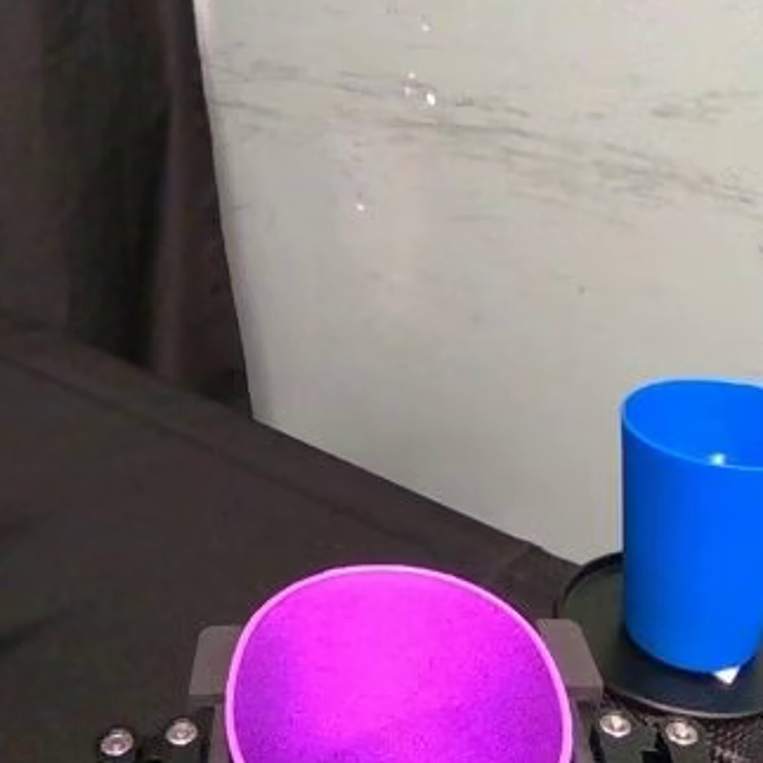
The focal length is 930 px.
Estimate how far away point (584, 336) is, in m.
0.778
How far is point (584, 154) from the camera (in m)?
0.725
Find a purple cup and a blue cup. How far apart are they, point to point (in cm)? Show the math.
Purple cup: at (395, 714), depth ≈ 16.7 cm
Blue cup: at (709, 579), depth ≈ 28.2 cm
Offset across the image ≈ 10.5 cm
Depth offset = 28.2 − 16.7 = 11.5 cm
Distance = √(offset across the image² + depth offset²) = √(10.5² + 11.5²) = 15.6 cm
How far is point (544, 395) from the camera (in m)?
0.827
